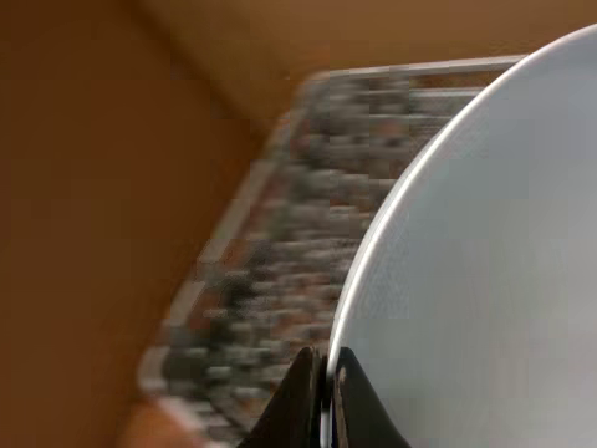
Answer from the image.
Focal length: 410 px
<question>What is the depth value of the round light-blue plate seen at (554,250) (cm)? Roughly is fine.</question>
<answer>12 cm</answer>
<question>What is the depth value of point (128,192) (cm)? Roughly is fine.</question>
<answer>62 cm</answer>
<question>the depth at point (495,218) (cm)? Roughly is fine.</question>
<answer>11 cm</answer>
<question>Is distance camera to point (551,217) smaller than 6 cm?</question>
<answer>no</answer>
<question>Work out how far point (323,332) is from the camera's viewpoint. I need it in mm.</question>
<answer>466 mm</answer>
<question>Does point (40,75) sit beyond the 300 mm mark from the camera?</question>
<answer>yes</answer>
